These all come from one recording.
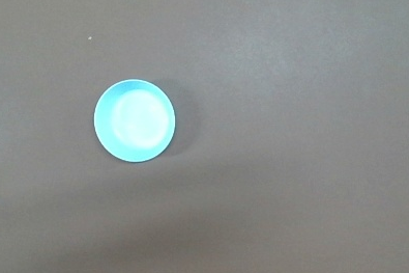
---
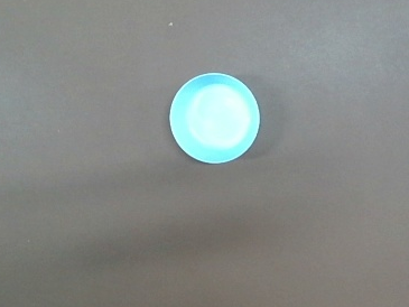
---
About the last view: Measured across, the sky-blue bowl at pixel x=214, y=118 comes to 122 mm.
